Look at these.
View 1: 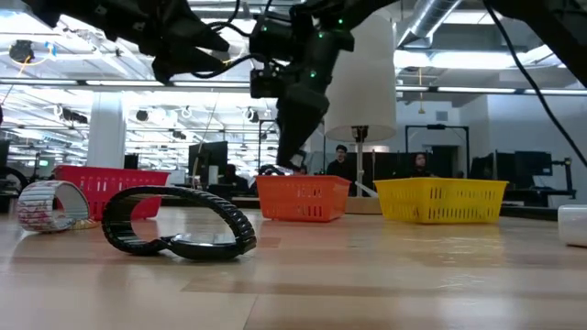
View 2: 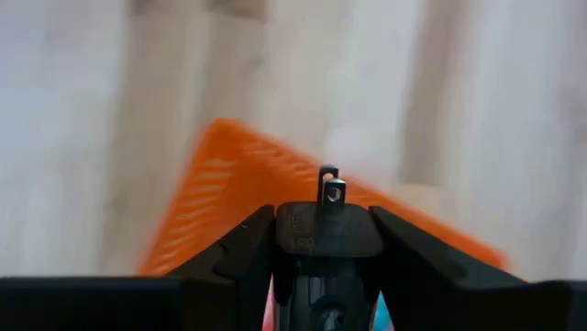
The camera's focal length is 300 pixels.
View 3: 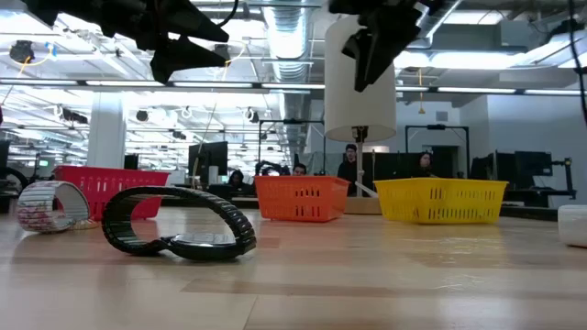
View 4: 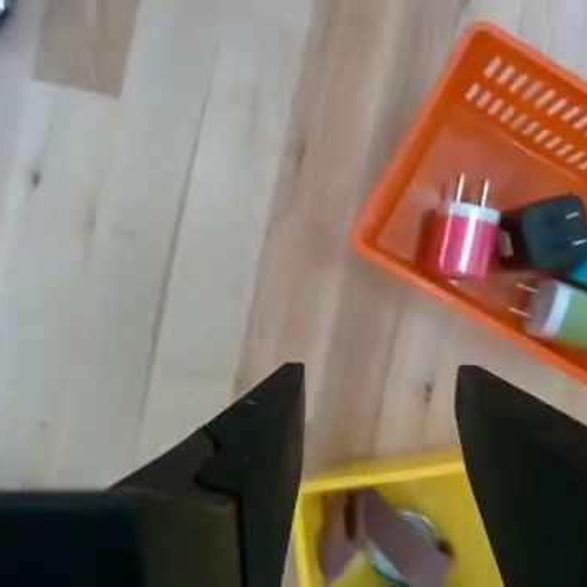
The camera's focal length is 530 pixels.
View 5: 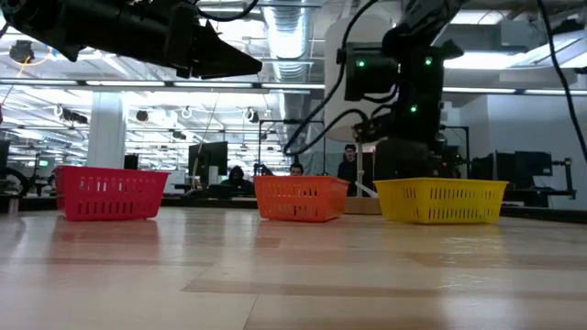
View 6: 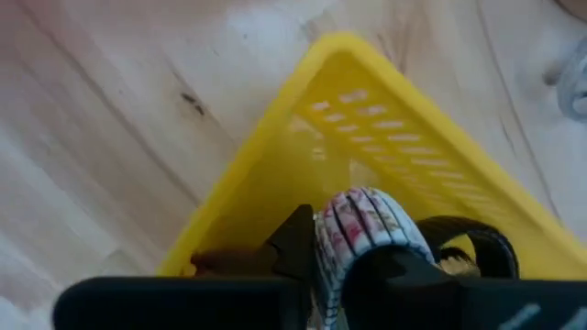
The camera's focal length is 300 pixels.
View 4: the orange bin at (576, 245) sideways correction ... right by 10.3 centimetres
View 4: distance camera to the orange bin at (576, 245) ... 24.7 centimetres
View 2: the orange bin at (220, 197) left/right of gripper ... left
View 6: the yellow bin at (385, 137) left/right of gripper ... right
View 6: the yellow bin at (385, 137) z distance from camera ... 10.6 centimetres
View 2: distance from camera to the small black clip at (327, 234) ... 8.0 centimetres
